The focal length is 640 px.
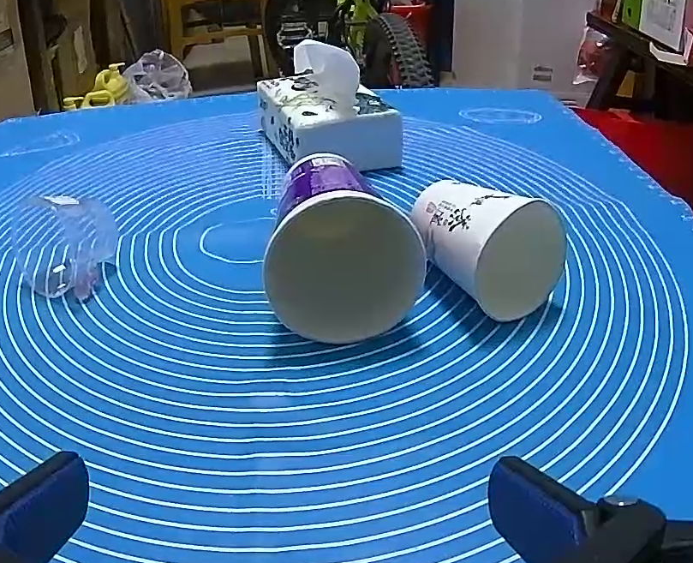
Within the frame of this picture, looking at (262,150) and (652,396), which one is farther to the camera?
(262,150)

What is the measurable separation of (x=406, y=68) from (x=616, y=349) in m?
0.643

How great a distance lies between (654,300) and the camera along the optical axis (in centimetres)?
37.5

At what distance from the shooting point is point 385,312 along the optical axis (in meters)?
0.332

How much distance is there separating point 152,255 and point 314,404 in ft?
0.583

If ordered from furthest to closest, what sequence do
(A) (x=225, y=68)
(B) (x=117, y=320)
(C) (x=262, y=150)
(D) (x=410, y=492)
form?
(A) (x=225, y=68), (C) (x=262, y=150), (B) (x=117, y=320), (D) (x=410, y=492)

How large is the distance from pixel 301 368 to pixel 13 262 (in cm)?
23.5

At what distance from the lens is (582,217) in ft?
1.526

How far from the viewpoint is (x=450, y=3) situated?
2081 millimetres

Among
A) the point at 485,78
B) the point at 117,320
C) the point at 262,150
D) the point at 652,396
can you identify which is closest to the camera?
the point at 652,396

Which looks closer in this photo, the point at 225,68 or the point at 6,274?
the point at 6,274

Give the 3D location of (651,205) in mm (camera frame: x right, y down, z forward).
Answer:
(255, -65, 490)

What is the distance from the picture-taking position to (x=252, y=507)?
24.9cm

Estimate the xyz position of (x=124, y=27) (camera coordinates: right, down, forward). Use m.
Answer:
(-0.741, -0.876, 1.975)

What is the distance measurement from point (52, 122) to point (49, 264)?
33.5cm

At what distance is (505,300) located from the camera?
1.126ft

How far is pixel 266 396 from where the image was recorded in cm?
30.4

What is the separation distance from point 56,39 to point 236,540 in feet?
5.261

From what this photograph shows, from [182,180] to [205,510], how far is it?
1.094ft

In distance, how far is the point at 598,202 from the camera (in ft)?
1.595

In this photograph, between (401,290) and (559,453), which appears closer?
(559,453)

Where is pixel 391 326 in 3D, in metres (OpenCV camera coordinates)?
(0.023, 0.023, 0.336)

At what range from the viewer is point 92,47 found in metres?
1.723
